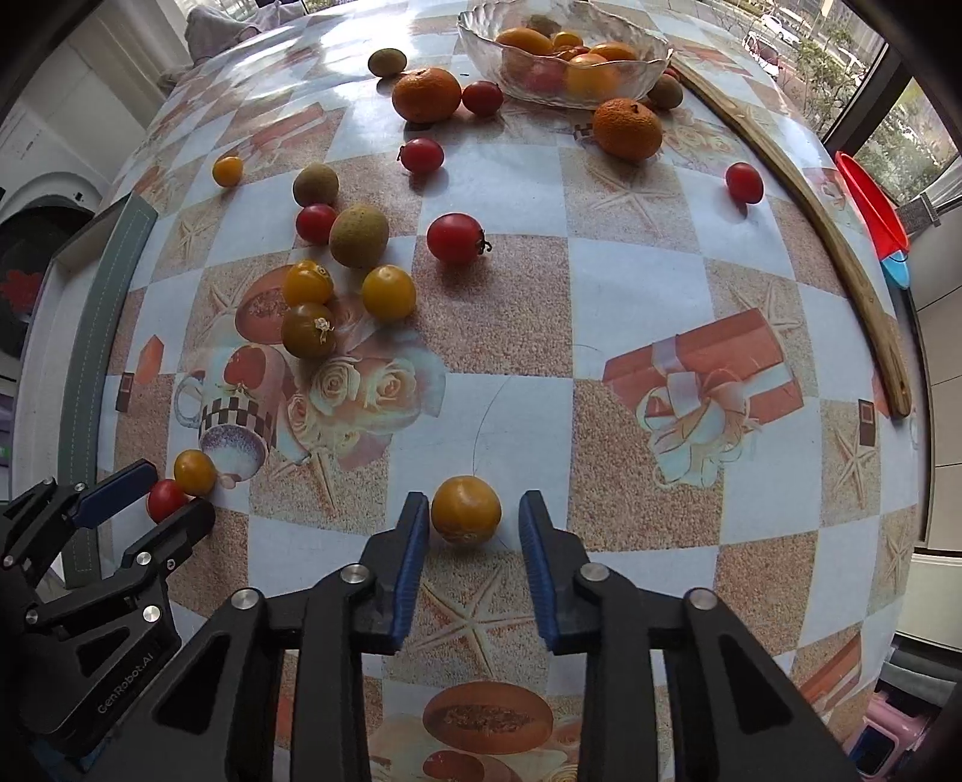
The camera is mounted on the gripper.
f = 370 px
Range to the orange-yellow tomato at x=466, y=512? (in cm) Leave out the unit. 11.1
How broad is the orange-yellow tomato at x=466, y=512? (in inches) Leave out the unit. 0.9
